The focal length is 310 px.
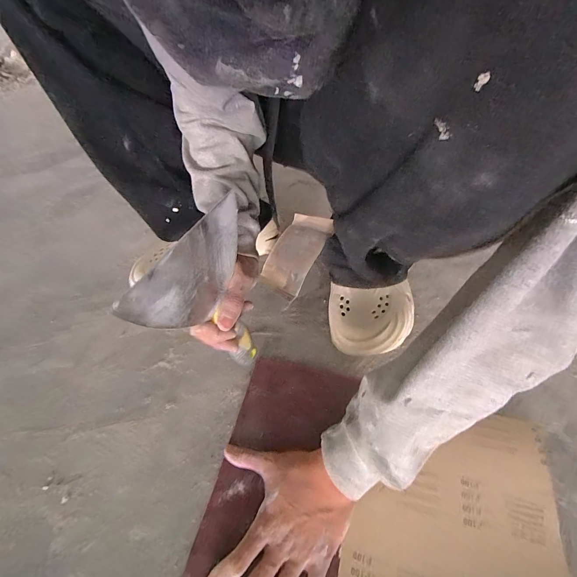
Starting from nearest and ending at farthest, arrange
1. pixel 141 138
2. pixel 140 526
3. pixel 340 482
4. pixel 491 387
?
1. pixel 491 387
2. pixel 340 482
3. pixel 140 526
4. pixel 141 138

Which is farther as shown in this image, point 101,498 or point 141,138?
point 141,138

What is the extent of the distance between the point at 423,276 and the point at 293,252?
219mm

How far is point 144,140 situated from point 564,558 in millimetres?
635

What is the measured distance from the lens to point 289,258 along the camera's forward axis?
481 mm

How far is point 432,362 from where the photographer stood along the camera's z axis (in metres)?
0.184

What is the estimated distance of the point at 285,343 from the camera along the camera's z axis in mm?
441

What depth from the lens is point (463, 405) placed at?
0.218m

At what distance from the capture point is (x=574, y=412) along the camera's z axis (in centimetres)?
36.8

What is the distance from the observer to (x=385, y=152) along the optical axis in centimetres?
14.1

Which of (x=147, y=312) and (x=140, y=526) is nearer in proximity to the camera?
(x=147, y=312)

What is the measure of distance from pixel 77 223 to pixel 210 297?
1.693ft

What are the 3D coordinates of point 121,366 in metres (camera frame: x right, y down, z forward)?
(-0.230, 0.107, 0.423)

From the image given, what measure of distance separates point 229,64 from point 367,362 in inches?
14.29

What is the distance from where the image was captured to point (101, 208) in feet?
2.137

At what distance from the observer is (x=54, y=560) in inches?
11.63

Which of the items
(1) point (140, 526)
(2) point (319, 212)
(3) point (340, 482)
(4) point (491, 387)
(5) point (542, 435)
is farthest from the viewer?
(2) point (319, 212)

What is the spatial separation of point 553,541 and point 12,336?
0.702m

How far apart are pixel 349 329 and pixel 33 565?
0.397 m

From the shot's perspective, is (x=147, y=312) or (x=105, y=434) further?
(x=105, y=434)

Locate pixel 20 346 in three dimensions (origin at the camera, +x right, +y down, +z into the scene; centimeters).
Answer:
(-38.8, 8.5, 44.4)

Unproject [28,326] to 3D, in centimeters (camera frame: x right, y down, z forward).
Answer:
(-39.7, 5.8, 46.8)

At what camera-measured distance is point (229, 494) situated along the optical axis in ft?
1.058
